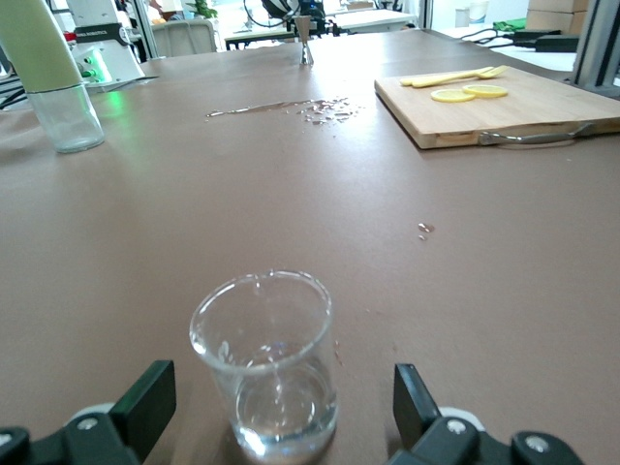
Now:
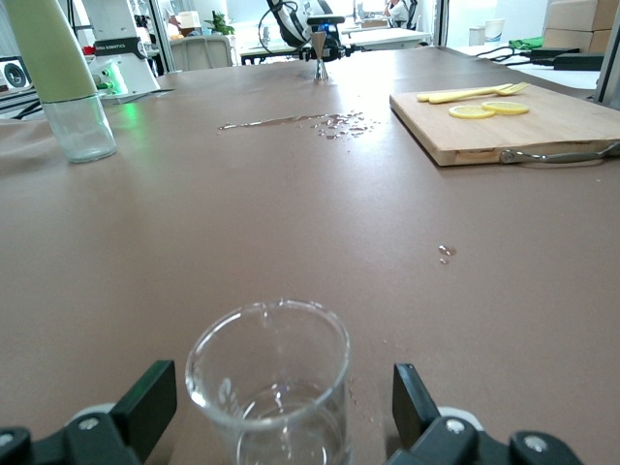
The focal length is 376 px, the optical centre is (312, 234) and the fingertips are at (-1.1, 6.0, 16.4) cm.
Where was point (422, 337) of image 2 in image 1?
[401, 305]
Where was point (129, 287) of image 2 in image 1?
[125, 271]
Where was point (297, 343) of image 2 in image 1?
[288, 312]
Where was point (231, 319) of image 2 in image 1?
[226, 288]
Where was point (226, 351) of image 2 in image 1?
[223, 317]
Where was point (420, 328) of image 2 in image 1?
[400, 298]
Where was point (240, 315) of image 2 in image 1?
[234, 285]
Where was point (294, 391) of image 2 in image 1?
[284, 353]
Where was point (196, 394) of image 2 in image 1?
[198, 345]
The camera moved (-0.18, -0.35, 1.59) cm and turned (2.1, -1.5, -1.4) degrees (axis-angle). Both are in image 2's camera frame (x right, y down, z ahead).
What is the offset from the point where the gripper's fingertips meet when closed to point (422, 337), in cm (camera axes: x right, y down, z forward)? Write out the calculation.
Match in image 1: (401, 305)
Lens distortion: small
Corrected for the turn = (401, 305) rotated by (-2.1, 1.5, 1.4) degrees = (410, 322)
Disparity in y = 322 - 337 = -15 px
Pixels from centre = 322 - 234 = 88 px
Depth = (focal length · move down - pixels from centre · move ahead) / disparity = (376 · (-0.35) - 88 · 1.59) / (-15) = (-131.6 - 139.92) / (-15) = -271.52 / (-15) = 18.1 cm
Right of the camera = (x - centre x) · depth / focal length = (422 - 312) · 18.1 / 376 = 5.3 cm
Down from the camera = (y - centre y) · depth / focal length = (337 - 234) · 18.1 / 376 = 5.0 cm
From the fingertips = (right, down, depth) - fingertips = (5.3, 5.0, 18.1) - (-1.1, 6.0, 16.4) = (6.4, -1.0, 1.7) cm
Between the fingers? no
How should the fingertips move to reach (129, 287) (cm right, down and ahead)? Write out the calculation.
Match in image 1: (125, 271)
Lens distortion: small
Corrected for the turn = (125, 271) rotated by (-2.1, 1.5, 1.4) degrees = (135, 280)
Disparity in y = 280 - 287 = -7 px, too small to triangulate
Estimated depth ≈ 25.0 cm
Right of the camera ≈ -12.3 cm
Down from the camera ≈ 3.6 cm
From the fingertips = (right, down, depth) - fingertips = (-12.3, 3.6, 25.0) - (-1.1, 6.0, 16.4) = (-11.2, -2.4, 8.6) cm
Between the fingers? no
